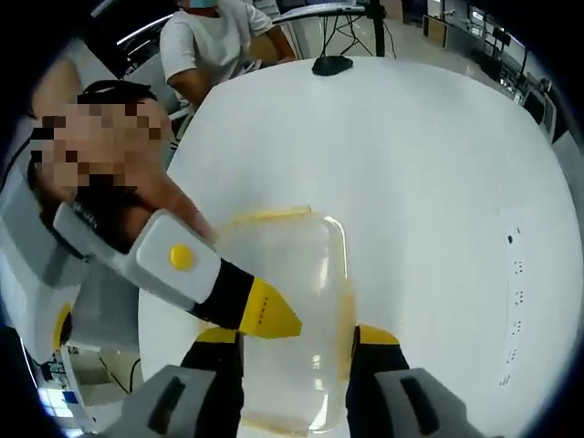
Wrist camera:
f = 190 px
Prompt: Estimate the camera's range to the point at (x=248, y=261).
[1] 11.1 cm [2] 15.6 cm [3] 30.7 cm [4] 21.9 cm
Response: [4]

Prompt: Could you check which is nearer to the camera, the point at (x=207, y=339) or the point at (x=382, y=219)?
[1] the point at (x=207, y=339) [2] the point at (x=382, y=219)
Response: [1]

Prompt: Straight-line distance, the point at (x=207, y=339) to the point at (x=382, y=219)?
[1] 40.3 cm [2] 4.6 cm [3] 9.4 cm [4] 19.5 cm
Response: [4]

